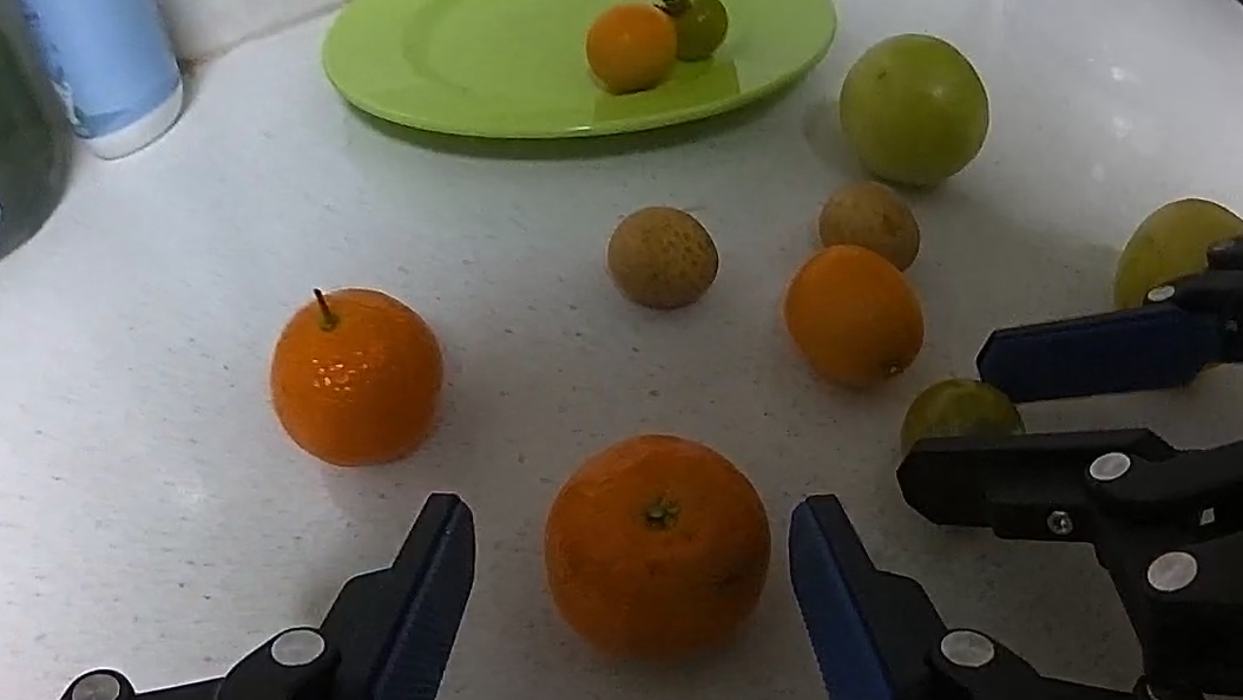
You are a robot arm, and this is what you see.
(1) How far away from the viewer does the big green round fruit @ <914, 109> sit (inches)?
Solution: 7.9 in
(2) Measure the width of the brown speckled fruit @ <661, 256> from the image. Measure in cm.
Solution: 2.9 cm
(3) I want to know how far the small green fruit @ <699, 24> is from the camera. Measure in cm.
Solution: 26.3 cm
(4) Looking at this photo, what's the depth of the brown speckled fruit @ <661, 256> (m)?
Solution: 0.180 m
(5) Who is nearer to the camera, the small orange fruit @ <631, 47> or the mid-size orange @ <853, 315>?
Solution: the mid-size orange
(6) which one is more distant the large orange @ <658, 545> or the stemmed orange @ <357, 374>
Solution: the stemmed orange
